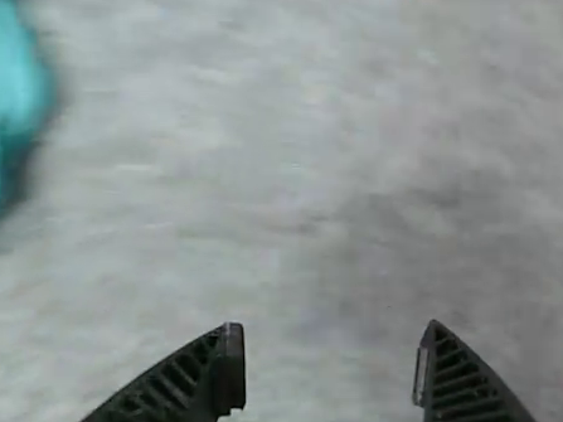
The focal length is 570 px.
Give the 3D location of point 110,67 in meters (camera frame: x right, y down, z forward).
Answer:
(-0.064, -0.053, 0.215)

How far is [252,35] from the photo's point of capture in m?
0.221

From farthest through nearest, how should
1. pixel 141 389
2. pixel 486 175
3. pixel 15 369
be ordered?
pixel 486 175 → pixel 15 369 → pixel 141 389

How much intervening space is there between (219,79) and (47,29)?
0.068m

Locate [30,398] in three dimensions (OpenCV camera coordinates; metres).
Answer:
(-0.083, 0.062, 0.186)

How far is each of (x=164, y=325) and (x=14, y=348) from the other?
0.165 ft

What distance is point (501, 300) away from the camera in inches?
7.89

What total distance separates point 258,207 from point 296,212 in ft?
0.045

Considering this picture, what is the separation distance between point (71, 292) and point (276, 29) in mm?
123

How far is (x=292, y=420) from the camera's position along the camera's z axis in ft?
0.616

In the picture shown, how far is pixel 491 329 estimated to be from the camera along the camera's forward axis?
19.8 centimetres

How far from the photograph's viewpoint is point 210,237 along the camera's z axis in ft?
0.660

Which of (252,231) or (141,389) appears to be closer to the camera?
(141,389)

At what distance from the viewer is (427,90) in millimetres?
219

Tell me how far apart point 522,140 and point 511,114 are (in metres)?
0.011

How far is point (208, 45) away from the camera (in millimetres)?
219

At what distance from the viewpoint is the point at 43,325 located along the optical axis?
0.628ft

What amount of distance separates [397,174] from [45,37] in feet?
0.460

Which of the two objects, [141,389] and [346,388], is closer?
[141,389]

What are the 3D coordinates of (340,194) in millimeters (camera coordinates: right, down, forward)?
(21, -6, 207)

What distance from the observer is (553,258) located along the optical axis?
0.205m

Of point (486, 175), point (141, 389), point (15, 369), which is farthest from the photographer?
point (486, 175)
